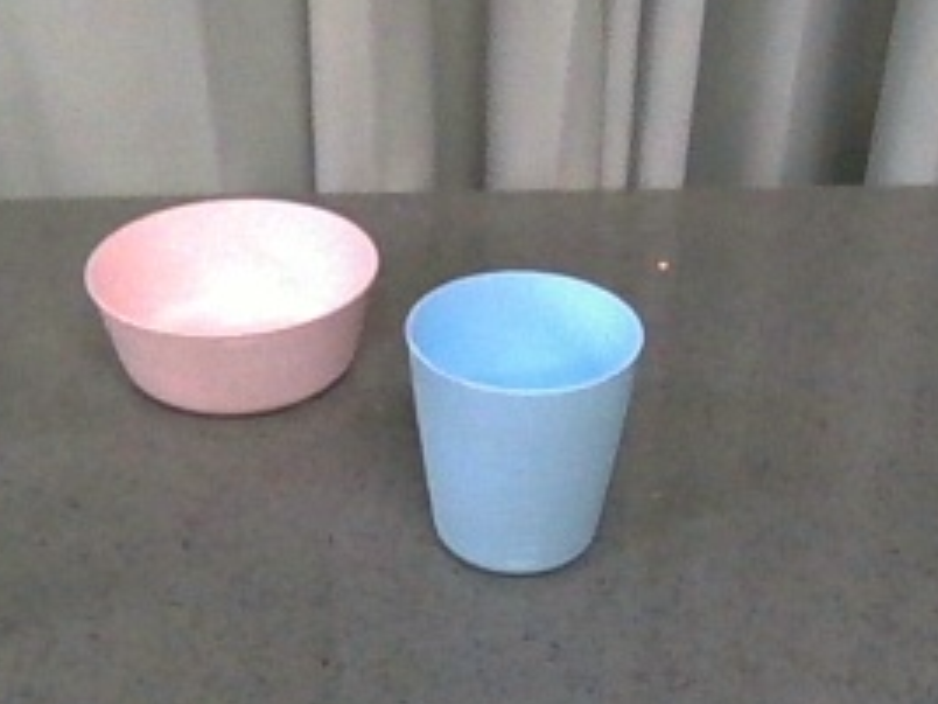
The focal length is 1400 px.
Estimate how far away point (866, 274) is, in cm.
66.3
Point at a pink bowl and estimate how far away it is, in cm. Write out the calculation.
Pixel: (229, 302)
Edges: (96, 306), (365, 306)
Apparent size = 365 - 96 = 269 px
Actual size ~ 11.1 cm
Distance from the camera = focal length * actual size / apparent size = 1400 * 11.1 / 269 = 57.8 cm
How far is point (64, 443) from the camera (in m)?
0.546
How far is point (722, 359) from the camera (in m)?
0.598
